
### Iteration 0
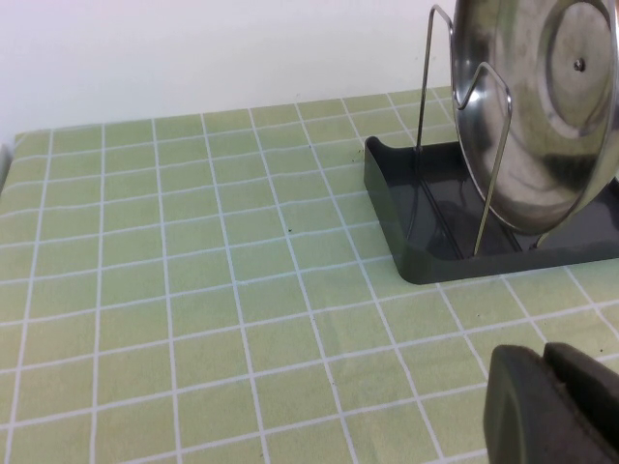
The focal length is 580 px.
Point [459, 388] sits 37cm from the camera.

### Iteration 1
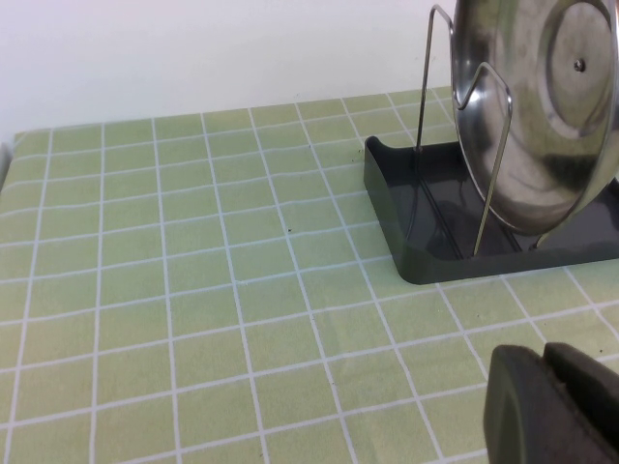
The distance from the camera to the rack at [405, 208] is 50cm.
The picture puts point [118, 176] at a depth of 53cm.
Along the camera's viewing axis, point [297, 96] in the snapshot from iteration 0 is 61cm out.
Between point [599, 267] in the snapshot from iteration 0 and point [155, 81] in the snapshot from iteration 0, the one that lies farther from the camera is point [155, 81] in the snapshot from iteration 0.
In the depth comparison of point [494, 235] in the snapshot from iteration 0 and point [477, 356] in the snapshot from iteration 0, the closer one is point [477, 356] in the snapshot from iteration 0.
